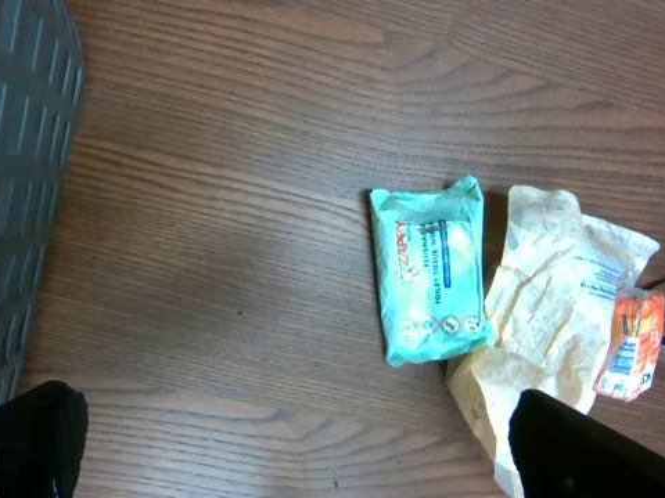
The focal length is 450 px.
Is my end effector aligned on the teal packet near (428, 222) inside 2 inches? No
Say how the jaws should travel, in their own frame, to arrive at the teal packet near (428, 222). 3.6 inches to the right, 1.8 inches down, 8.4 inches forward
